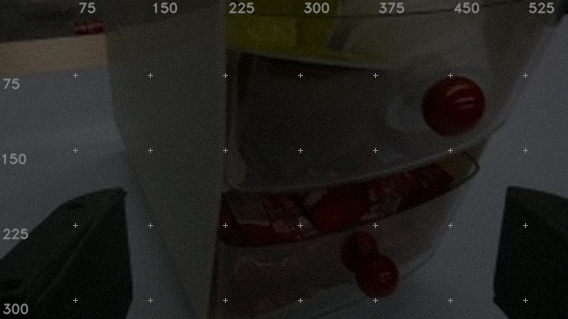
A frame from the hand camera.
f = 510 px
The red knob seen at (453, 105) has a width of 17 mm.
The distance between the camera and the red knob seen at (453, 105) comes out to 139 mm.
